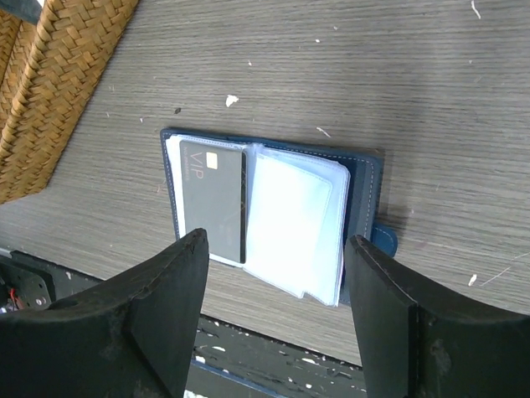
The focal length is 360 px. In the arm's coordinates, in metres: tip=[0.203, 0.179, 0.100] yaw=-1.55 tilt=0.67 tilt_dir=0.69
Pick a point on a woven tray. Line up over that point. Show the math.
Woven tray: pixel (13, 71)
Where the gripper would land: (330, 188)
Error right in the image: about -0.295 m
Error up in the image: about 0.057 m
Image right, in the arm's axes = (cos(yaw), sin(yaw)) = (cos(-1.55), sin(-1.55)) = (0.021, -1.000)
Image up, in the arm's axes = (-sin(yaw), cos(yaw)) = (1.000, 0.021)
Move = error right * image right + error up * image up = -0.295 * (0.021, -1.000) + 0.057 * (1.000, 0.021) = (0.051, 0.296) m
New position = tip + move = (0.203, 0.179) + (0.051, 0.296) = (0.254, 0.475) m
Length of the move = sqrt(0.051^2 + 0.296^2) = 0.300 m
Lined up to begin with (within 0.02 m)? 0.300 >= 0.02, so no
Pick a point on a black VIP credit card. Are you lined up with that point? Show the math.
Black VIP credit card: pixel (213, 165)
Where the gripper would land: (330, 188)
Error right in the image: about -0.084 m
Error up in the image: about 0.001 m
Image right, in the arm's axes = (cos(yaw), sin(yaw)) = (cos(-1.55), sin(-1.55)) = (0.021, -1.000)
Image up, in the arm's axes = (-sin(yaw), cos(yaw)) = (1.000, 0.021)
Move = error right * image right + error up * image up = -0.084 * (0.021, -1.000) + 0.001 * (1.000, 0.021) = (-0.001, 0.084) m
New position = tip + move = (0.203, 0.179) + (-0.001, 0.084) = (0.202, 0.263) m
Length of the move = sqrt((-0.001)^2 + 0.084^2) = 0.084 m
Lined up (within 0.02 m)? 0.084 >= 0.02, so no
